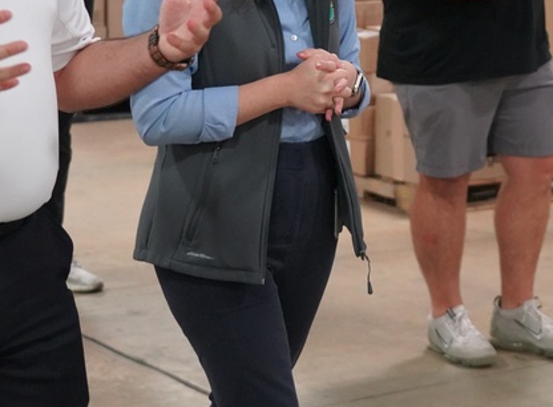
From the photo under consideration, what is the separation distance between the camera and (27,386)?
2409mm

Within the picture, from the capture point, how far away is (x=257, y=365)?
2.71 meters

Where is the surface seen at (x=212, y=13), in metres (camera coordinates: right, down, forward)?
(-0.10, -0.29, 2.43)

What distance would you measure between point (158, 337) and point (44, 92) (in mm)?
2659

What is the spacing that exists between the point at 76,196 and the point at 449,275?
2.64 metres

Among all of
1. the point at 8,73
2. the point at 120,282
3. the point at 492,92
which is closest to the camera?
the point at 8,73

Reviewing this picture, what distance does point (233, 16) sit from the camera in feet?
9.12

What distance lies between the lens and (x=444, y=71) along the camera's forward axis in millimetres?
4473

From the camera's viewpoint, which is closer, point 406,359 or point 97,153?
point 406,359

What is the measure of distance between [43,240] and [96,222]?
4042 millimetres

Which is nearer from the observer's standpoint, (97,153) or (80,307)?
(80,307)

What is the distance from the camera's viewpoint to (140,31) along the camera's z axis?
8.99 feet

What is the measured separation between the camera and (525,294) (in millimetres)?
4733

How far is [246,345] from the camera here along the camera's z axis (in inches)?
107

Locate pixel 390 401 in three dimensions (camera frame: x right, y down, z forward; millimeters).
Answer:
(311, 539, 4394)

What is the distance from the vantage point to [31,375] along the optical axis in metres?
2.41

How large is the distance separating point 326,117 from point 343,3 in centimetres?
31

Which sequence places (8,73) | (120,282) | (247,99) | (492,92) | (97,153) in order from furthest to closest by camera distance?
(97,153)
(120,282)
(492,92)
(247,99)
(8,73)

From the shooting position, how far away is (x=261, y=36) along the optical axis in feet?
9.14

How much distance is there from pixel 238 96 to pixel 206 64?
115mm

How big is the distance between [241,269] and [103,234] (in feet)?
11.9

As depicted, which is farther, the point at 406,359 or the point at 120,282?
the point at 120,282

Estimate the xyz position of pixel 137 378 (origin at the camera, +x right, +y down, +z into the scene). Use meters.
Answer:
(-0.39, 0.49, 4.61)
